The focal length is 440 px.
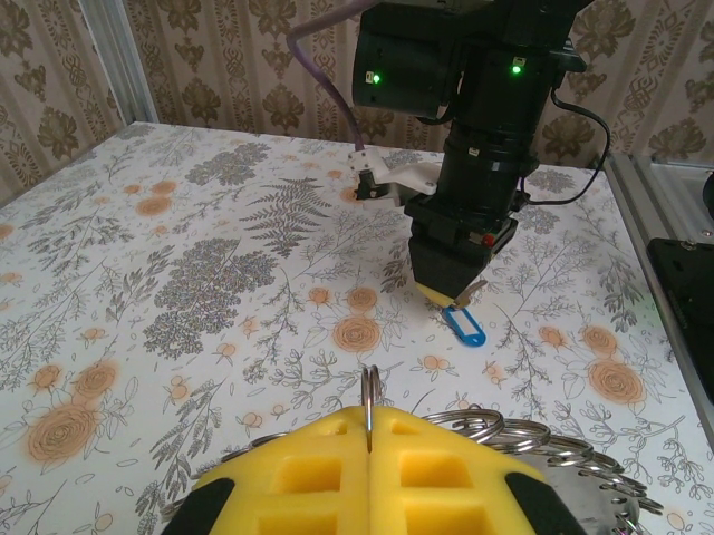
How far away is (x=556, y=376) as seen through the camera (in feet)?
1.088

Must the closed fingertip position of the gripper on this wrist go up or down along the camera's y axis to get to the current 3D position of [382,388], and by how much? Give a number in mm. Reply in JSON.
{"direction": "down", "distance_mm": 55}

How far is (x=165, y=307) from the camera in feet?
1.263

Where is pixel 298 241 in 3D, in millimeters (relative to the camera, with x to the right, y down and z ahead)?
(-66, -28, 458)

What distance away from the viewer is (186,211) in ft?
1.637

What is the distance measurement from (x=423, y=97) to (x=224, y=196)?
328 millimetres

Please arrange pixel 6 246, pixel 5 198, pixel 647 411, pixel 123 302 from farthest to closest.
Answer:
pixel 5 198
pixel 6 246
pixel 123 302
pixel 647 411

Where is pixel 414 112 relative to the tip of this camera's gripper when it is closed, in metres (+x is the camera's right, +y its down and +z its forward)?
(0.033, -0.135, 0.185)

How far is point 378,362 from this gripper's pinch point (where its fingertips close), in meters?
0.251

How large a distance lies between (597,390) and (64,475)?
0.371 m

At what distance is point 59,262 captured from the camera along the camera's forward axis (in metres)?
0.431

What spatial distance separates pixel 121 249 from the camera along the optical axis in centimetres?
44.7

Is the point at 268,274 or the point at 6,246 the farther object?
the point at 6,246

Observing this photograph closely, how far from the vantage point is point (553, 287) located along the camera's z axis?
1.333ft

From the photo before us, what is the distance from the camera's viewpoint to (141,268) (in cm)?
42.5

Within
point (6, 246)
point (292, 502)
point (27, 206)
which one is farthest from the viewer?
point (27, 206)

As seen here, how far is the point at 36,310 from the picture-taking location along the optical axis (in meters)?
0.382

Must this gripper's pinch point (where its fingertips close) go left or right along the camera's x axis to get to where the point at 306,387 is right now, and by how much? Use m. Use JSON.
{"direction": "left", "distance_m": 0.043}

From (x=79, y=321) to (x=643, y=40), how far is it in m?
0.683

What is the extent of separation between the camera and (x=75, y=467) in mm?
278

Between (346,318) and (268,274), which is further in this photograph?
(268,274)

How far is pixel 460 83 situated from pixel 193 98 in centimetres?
58.2

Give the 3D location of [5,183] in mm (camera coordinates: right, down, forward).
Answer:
(-449, -107, 543)

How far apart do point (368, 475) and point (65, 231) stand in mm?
524

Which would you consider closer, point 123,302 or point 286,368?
point 286,368

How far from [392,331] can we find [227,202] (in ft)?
0.888

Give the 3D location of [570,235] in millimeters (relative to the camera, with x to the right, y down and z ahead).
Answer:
(227, -35, 467)
